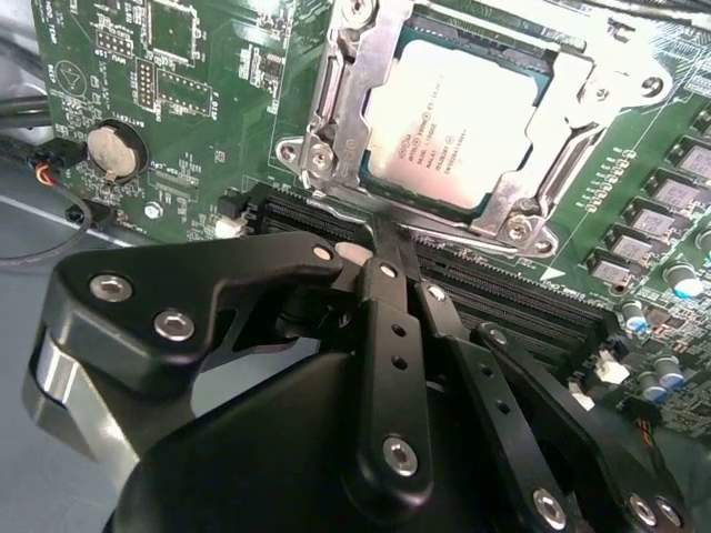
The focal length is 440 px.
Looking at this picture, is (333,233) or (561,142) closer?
(561,142)

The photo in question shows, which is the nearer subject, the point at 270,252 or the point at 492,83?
the point at 270,252

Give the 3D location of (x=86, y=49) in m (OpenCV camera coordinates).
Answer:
(-0.093, -0.075, 0.152)

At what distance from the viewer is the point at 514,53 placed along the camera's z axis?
0.117 m

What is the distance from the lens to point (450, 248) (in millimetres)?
165

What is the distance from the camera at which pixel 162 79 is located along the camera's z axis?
5.96 inches

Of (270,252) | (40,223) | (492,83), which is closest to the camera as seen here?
(270,252)

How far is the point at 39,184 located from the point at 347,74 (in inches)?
6.45

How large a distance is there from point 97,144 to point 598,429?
18.6 centimetres

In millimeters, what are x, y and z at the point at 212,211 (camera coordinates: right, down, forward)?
(-58, -22, 180)

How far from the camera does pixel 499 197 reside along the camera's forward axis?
0.139 metres

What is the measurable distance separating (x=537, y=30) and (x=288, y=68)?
0.241 ft

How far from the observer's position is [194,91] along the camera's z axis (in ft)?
0.496

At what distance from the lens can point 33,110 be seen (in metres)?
0.182

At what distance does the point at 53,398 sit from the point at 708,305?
0.193 meters

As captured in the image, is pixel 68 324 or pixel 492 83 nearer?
pixel 68 324

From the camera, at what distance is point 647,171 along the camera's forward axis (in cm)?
13.2

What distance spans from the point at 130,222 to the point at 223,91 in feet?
0.269

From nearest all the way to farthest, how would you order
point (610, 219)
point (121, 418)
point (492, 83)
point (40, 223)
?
point (121, 418) < point (492, 83) < point (610, 219) < point (40, 223)

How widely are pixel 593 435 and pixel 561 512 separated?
0.032 meters

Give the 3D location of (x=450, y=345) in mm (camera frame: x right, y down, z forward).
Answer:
(22, 19, 100)

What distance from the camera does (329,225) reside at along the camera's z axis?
0.164 metres

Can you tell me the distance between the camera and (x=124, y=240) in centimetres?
19.4
